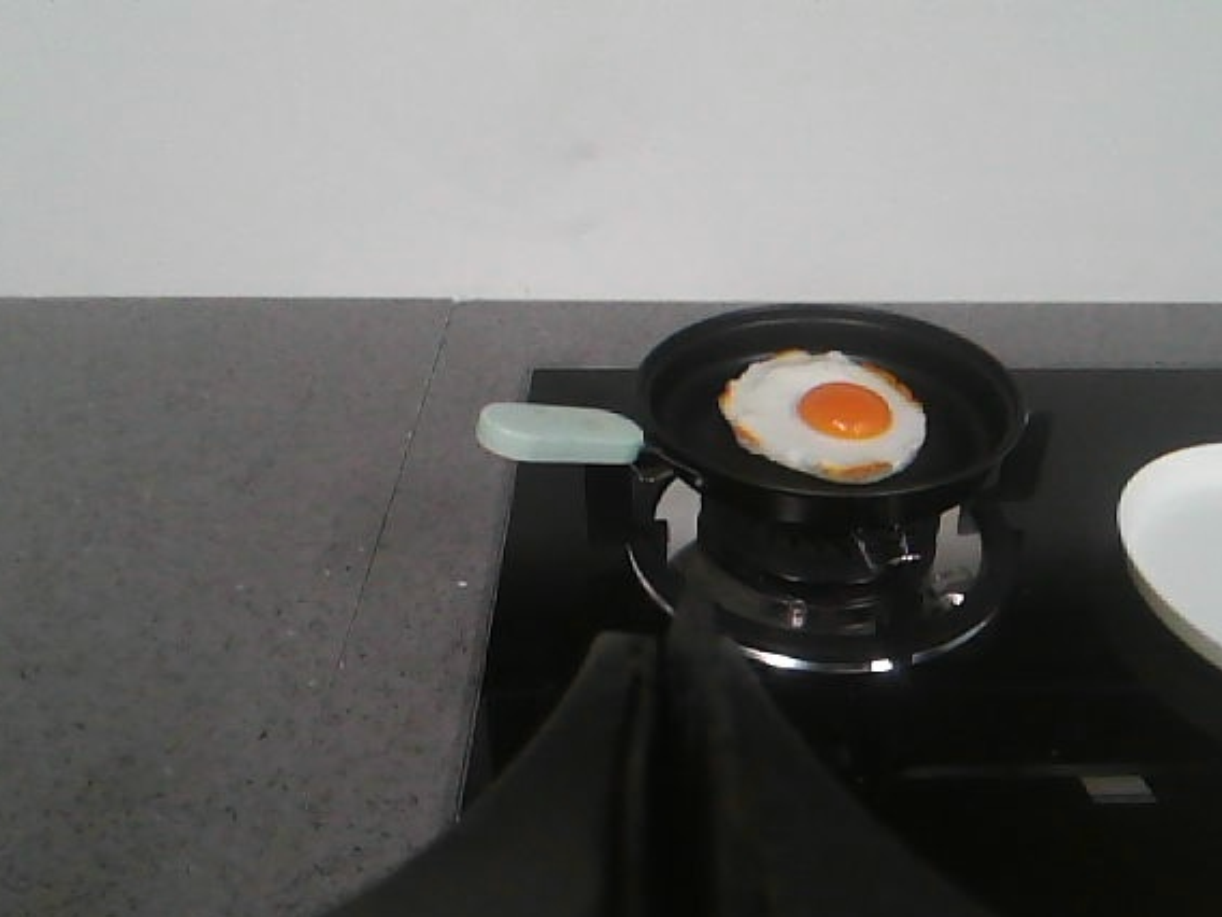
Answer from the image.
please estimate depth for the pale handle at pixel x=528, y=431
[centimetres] 36.7 cm
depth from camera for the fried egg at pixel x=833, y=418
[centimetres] 44.8 cm
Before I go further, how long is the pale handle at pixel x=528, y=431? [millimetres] 61 mm
